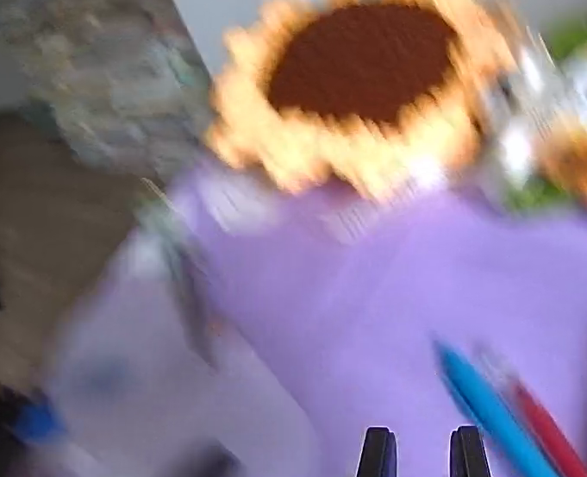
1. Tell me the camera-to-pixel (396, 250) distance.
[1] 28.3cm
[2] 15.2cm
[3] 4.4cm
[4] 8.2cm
1
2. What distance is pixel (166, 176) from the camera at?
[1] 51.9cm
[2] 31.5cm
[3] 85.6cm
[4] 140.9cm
4
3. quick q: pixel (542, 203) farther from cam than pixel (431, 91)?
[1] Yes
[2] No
2
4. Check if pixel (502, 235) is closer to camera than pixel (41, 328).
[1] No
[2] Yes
2
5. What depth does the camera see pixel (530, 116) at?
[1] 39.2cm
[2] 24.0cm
2
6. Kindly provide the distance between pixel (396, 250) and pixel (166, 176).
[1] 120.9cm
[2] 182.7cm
1
